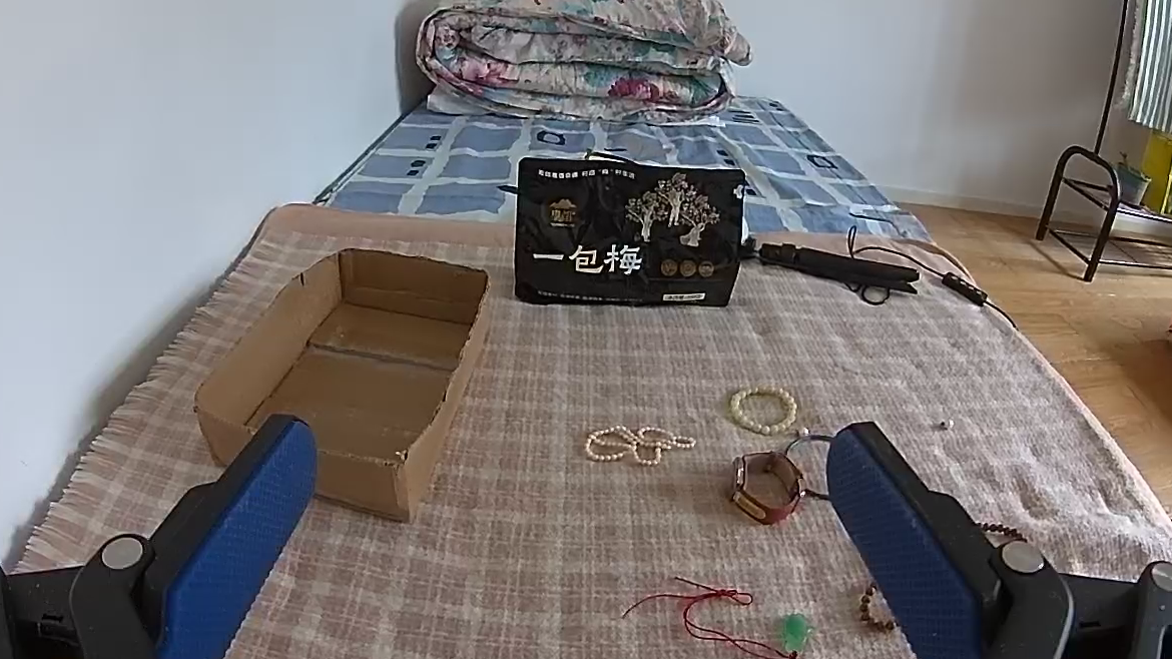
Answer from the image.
Q1. Would the black snack bag at (600, 227) make it through a 6 centimeters-wide passage?
[1] No
[2] Yes
A1. 1

Q2. Camera distance of the black snack bag at (600, 227)?
[1] 97 centimeters
[2] 62 centimeters
A2. 2

Q3. How much is the distance from the black snack bag at (600, 227) to the cardboard box at (366, 350)?
[1] 26 centimeters
[2] 18 centimeters
A3. 1

Q4. From the image, estimate how long the black snack bag at (600, 227) really is.
[1] 23 centimeters
[2] 3 centimeters
[3] 11 centimeters
[4] 5 centimeters
A4. 1

Q5. Tell me the distance from the viewpoint to the cardboard box at (366, 350).
[1] 30 centimeters
[2] 53 centimeters
A5. 2

